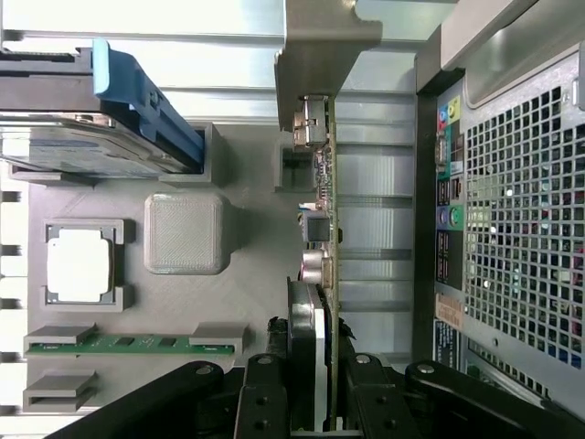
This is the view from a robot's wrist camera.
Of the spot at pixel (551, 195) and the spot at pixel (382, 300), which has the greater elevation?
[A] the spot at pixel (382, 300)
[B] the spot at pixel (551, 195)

[B] the spot at pixel (551, 195)

